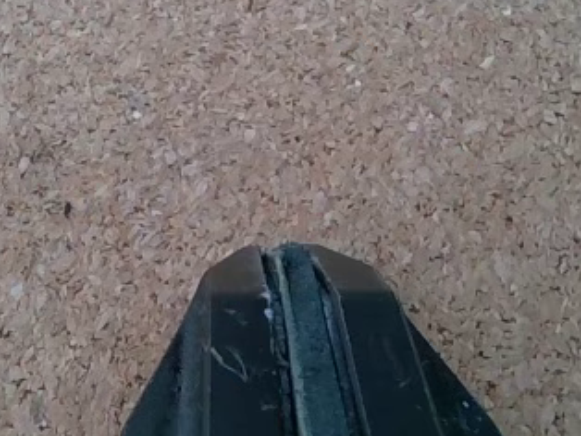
the spot at 241,60 z distance from camera: 5 inches
range the spot at 106,39 to the spot at 232,374: 3 inches
the spot at 106,39 range from camera: 5 inches
depth of the spot at 232,374: 3 inches
the spot at 572,259 z distance from camera: 4 inches
